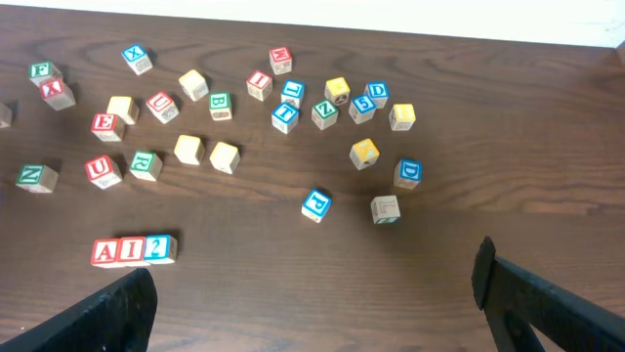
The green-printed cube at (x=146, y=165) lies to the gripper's left.
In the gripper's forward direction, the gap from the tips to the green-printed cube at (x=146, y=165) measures 32.3 cm.
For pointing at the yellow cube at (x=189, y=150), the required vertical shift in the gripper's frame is down.
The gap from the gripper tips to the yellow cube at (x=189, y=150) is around 39.3 cm.
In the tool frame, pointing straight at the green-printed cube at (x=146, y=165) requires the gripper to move down.
